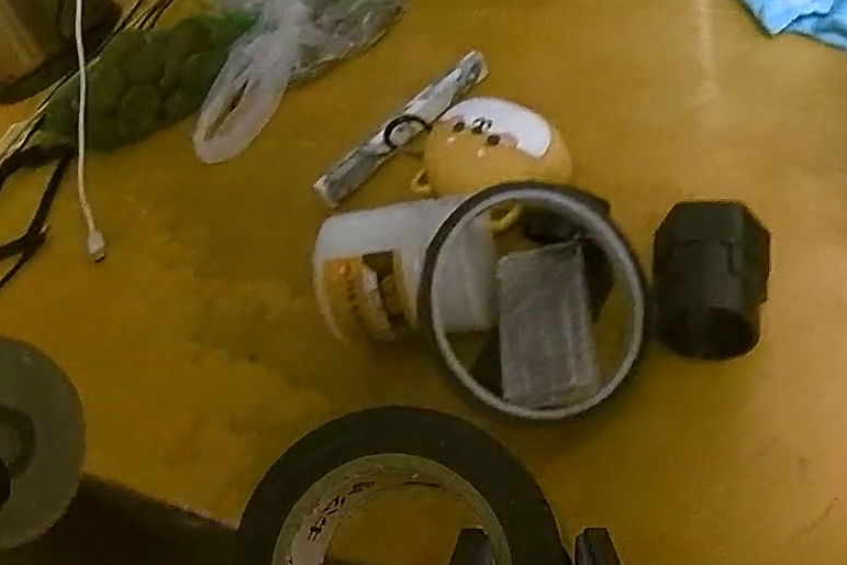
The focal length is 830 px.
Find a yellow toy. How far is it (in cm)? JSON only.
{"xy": [488, 146], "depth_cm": 34.6}
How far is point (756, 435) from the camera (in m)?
0.289
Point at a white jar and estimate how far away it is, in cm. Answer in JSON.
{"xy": [369, 278], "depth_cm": 30.8}
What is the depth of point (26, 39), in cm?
59.2
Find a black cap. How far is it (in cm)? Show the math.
Position in the image: (709, 278)
Edge pixels: (710, 201), (710, 361)
Apparent size = 361 − 201 = 160 px
Actual size ≈ 6.0 cm
Depth = focal length × actual size ÷ apparent size = 830 × 6.0 ÷ 160 = 31.1 cm
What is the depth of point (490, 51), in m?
0.464
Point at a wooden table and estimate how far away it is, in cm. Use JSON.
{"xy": [764, 444], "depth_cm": 28.6}
